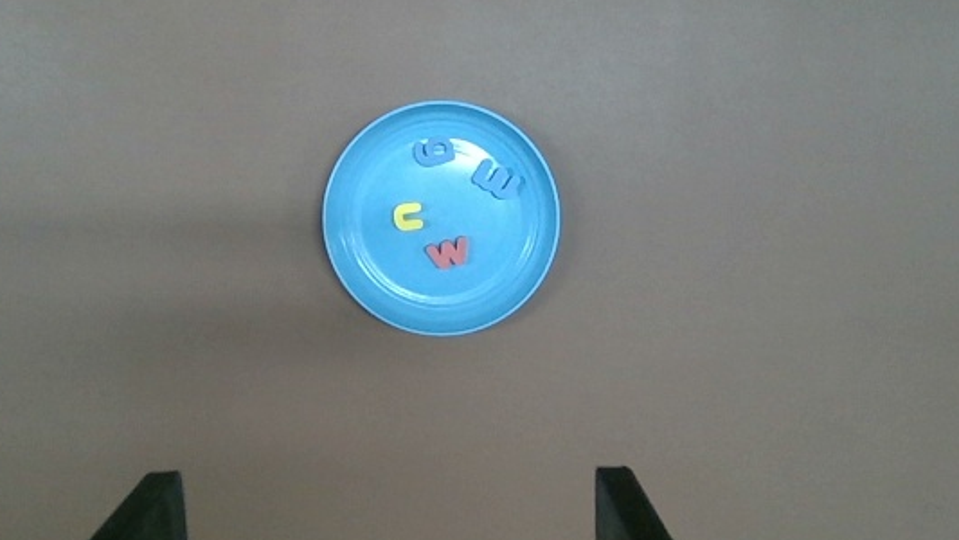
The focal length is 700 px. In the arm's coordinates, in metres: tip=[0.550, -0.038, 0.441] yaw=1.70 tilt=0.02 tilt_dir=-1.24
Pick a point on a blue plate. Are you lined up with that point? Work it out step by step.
Blue plate: at (439, 211)
Where the gripper would land: (432, 232)
Gap right in the picture ~ 0.006 m
Gap up in the picture ~ 0.017 m
Picture right, in the arm's axes = (cos(yaw), sin(yaw)) = (cos(1.70), sin(1.70)) = (-0.129, 0.992)
Picture up, in the arm's axes = (-sin(yaw), cos(yaw)) = (-0.992, -0.129)
Move = gap right * picture right + gap up * picture up = 0.006 * (-0.129, 0.992) + 0.017 * (-0.992, -0.129) = (-0.018, 0.004) m
New position = tip + move = (0.550, -0.038) + (-0.018, 0.004) = (0.532, -0.034) m
Length of the move = sqrt((-0.018)**2 + 0.004**2) = 0.018 m
Lined up (within 0.02 m)? 0.018 < 0.02, so yes
